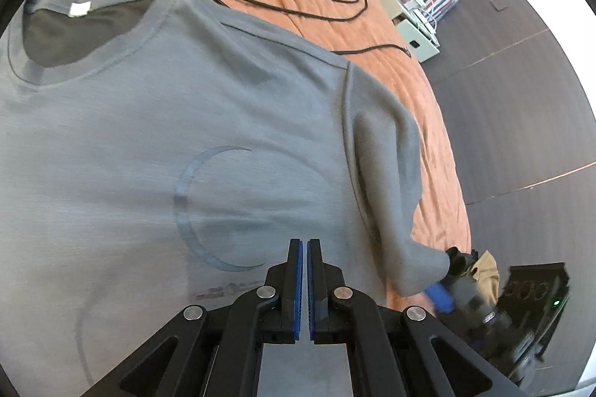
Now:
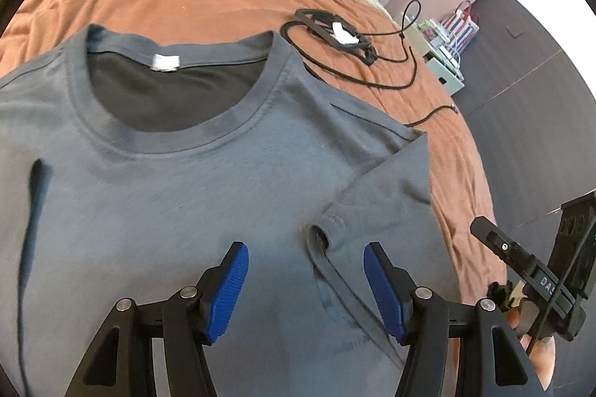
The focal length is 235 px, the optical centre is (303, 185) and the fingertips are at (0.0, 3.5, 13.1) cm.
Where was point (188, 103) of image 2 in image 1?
[88, 38]
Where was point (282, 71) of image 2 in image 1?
out of view
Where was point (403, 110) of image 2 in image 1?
[330, 39]
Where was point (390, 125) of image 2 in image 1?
[301, 46]
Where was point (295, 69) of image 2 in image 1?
out of view
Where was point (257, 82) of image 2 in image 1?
[149, 10]
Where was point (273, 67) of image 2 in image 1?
out of view
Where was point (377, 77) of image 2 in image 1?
[301, 7]
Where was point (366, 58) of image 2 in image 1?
out of view
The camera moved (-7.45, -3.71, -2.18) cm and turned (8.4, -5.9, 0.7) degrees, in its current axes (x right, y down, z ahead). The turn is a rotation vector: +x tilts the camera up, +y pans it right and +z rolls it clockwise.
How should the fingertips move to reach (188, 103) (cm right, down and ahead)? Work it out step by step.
Match in image 1: (88, 38)
Lens distortion: too large to triangulate
Depth ≈ 14.6 cm
Right of the camera ≈ -8.2 cm
Down from the camera ≈ -5.8 cm
Offset = (right, down, depth) − fingertips = (-8.2, -5.8, 14.6) − (0.0, 3.5, 13.1) = (-8.2, -9.3, 1.5) cm
Would the fingertips close on that exact spot? no
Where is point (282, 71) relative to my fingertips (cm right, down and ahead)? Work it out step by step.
Match in image 1: out of view, so can't triangulate
Depth ≈ 17.5 cm
Right of the camera ≈ -1.7 cm
Down from the camera ≈ -9.2 cm
Offset = (right, down, depth) − fingertips = (-1.7, -9.2, 17.5) − (0.0, 3.5, 13.1) = (-1.7, -12.7, 4.4) cm
Would the fingertips close on that exact spot? no
